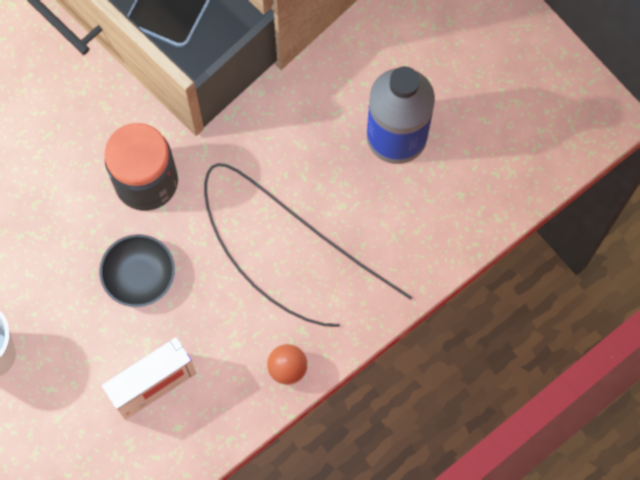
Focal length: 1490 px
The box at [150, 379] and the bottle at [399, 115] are 0.37 meters apart.
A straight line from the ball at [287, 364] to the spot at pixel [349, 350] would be 0.08 meters long.
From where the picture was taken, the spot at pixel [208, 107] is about 1.62 meters away.
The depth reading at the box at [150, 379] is 1.51 meters.
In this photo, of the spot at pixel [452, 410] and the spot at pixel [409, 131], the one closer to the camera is the spot at pixel [409, 131].
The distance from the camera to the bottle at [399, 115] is 1.53 meters.
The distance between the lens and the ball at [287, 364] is 1.54 meters.
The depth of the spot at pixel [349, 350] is 1.59 meters.
